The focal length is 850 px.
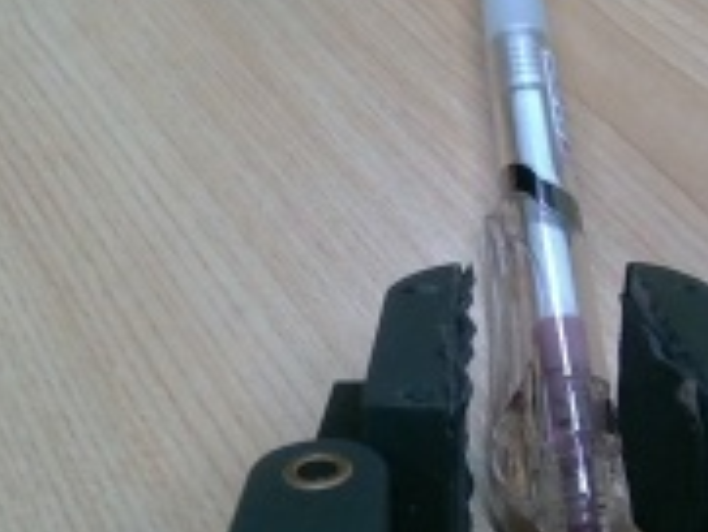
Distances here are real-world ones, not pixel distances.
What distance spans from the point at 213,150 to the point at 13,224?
0.034 m

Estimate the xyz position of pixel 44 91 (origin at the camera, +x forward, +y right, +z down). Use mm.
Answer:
(166, -56, -32)

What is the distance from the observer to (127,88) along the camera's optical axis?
16.4cm

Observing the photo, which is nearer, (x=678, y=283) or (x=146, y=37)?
(x=678, y=283)

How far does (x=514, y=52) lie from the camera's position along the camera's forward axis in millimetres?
143

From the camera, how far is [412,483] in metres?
0.072

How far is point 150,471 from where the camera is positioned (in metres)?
0.118

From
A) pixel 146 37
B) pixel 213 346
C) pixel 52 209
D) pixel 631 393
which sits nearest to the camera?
pixel 631 393

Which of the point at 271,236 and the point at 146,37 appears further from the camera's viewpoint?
the point at 146,37

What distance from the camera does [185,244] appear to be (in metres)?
0.140

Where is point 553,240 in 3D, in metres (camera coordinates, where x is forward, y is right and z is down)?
(0.105, 0.025, -0.003)

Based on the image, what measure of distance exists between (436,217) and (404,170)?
0.012 m

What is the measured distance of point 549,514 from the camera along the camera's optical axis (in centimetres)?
8.7

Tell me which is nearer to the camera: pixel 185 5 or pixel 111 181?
pixel 111 181

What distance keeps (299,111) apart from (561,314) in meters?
0.074

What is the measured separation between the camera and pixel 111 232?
143mm

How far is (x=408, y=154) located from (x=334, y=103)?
0.019m

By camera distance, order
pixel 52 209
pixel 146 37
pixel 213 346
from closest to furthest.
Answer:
pixel 213 346, pixel 52 209, pixel 146 37

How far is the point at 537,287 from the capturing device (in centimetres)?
10.1

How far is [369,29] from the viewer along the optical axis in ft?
0.542

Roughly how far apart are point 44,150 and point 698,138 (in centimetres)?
11.3

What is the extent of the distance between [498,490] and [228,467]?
0.041 metres

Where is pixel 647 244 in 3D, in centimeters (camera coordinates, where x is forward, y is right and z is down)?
(12.8, 4.6, -0.3)
